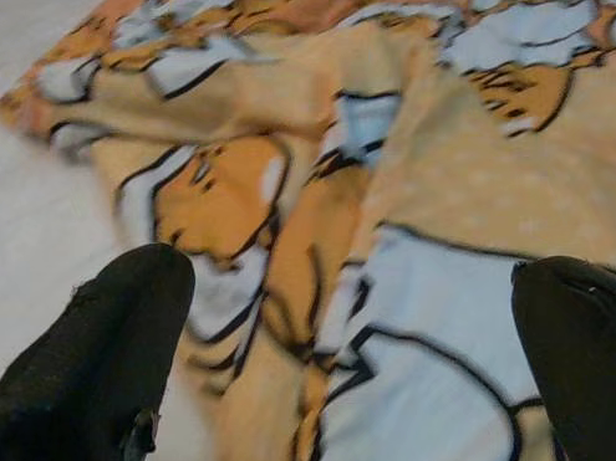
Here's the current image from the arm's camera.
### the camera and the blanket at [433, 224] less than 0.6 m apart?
Yes.

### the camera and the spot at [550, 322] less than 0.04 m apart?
No.

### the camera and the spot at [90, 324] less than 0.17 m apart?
Yes.

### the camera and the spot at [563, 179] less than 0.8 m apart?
Yes.

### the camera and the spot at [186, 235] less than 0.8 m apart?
Yes.

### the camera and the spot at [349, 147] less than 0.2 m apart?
No.

